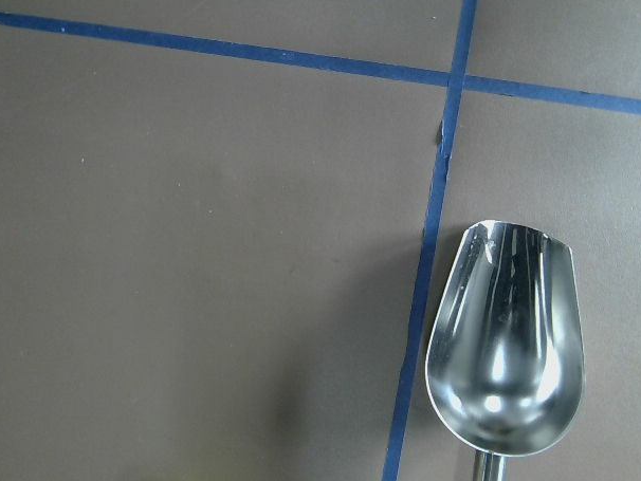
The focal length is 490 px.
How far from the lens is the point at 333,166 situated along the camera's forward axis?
1.135 feet

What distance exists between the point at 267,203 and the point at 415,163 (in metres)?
0.108

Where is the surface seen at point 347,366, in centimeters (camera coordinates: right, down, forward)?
(1.9, 9.0, 34.7)

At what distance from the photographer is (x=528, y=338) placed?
1.034 feet

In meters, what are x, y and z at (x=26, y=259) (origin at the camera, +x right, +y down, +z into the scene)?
(-0.216, 0.014, 0.358)

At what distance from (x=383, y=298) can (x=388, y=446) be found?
0.106 meters

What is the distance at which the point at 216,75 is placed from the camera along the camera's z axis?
0.350 meters

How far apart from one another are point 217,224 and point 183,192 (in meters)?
0.034

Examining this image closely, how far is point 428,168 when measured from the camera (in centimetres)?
34.2

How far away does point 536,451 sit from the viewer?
291 millimetres

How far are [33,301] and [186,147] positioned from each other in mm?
161

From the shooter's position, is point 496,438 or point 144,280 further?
point 144,280

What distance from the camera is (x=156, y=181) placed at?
13.89 inches

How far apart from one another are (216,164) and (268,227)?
59 millimetres

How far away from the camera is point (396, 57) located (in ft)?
1.125

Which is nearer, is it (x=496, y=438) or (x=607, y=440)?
(x=496, y=438)

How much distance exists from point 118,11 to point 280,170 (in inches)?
6.51

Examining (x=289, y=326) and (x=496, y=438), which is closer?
(x=496, y=438)

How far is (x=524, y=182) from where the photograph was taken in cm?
33.9

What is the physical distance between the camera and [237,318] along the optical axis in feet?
1.152

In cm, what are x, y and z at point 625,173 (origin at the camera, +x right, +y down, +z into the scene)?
(20.9, -4.6, 33.6)
